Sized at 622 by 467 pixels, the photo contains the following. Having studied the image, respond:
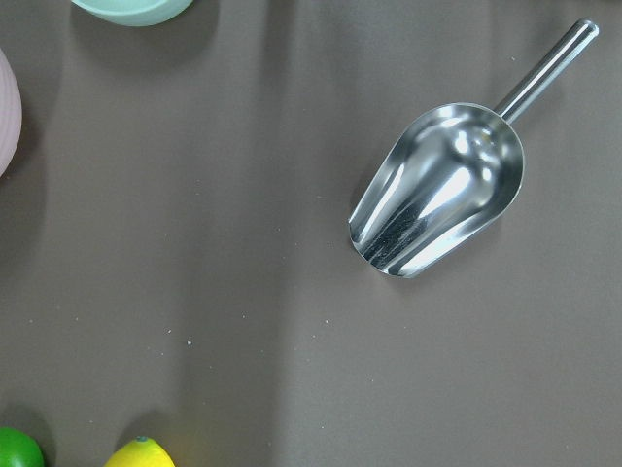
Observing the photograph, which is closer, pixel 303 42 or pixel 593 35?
pixel 593 35

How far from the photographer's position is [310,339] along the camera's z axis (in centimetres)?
37.9

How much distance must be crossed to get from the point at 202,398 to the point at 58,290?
0.157 meters

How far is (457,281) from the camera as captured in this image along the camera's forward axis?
37.6 centimetres

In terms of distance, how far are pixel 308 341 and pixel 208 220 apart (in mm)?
134

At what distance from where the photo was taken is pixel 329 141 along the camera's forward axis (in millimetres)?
388

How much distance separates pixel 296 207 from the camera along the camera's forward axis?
0.386 meters

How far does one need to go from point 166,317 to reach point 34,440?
0.155 m

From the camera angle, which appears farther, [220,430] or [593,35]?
[220,430]

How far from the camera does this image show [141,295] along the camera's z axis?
38.7 cm

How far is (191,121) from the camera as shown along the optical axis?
1.293ft

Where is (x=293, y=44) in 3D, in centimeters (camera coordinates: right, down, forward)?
(-1.7, -16.4, 39.4)

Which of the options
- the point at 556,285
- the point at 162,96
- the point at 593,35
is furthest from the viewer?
the point at 162,96

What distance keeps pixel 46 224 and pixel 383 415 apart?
1.096ft

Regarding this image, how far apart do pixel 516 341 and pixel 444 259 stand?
3.52 inches

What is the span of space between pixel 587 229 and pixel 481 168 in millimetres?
109

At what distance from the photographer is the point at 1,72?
0.324 meters

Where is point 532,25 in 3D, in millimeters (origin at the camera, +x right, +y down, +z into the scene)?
(189, -177, 385)

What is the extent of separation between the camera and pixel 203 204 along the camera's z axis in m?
0.390

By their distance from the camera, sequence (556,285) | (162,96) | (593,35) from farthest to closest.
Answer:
(162,96)
(556,285)
(593,35)

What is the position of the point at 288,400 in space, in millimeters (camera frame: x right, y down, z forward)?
(-20, 141, 377)

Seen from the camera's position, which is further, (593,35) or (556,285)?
(556,285)

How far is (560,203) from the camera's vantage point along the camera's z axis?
376mm
